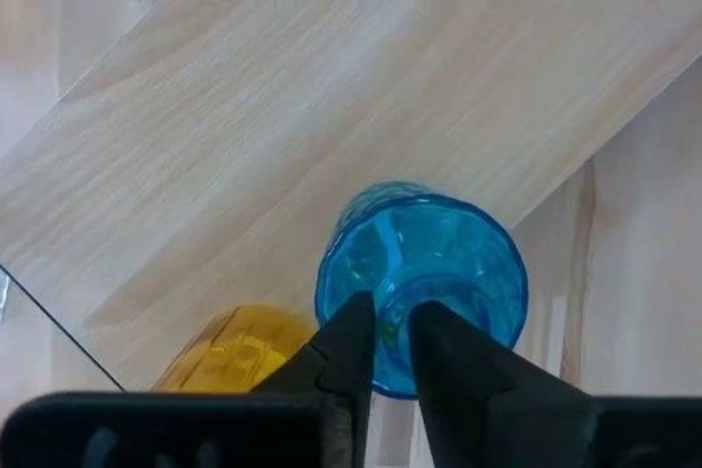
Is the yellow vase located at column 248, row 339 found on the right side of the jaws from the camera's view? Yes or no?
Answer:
no
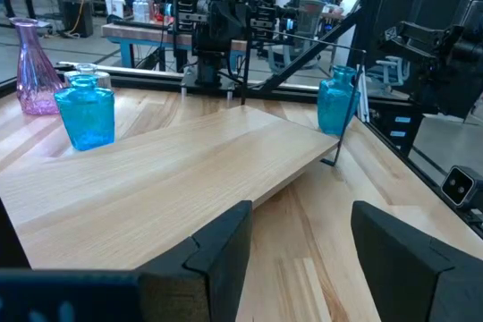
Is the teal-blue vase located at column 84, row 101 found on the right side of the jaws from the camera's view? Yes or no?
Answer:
no
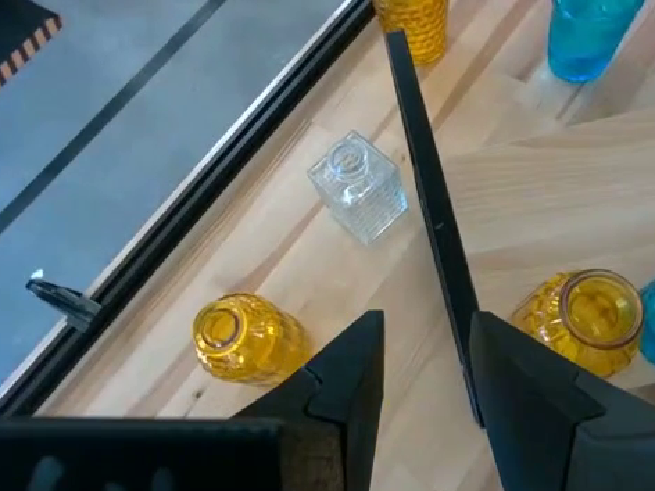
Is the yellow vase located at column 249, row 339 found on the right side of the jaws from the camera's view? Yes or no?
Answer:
no
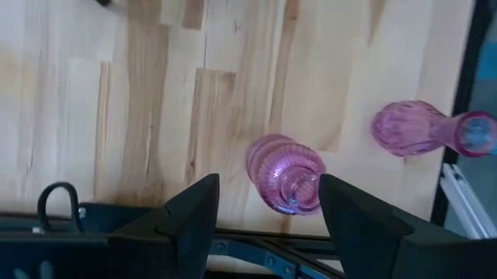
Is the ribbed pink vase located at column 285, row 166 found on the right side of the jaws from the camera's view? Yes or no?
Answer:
yes
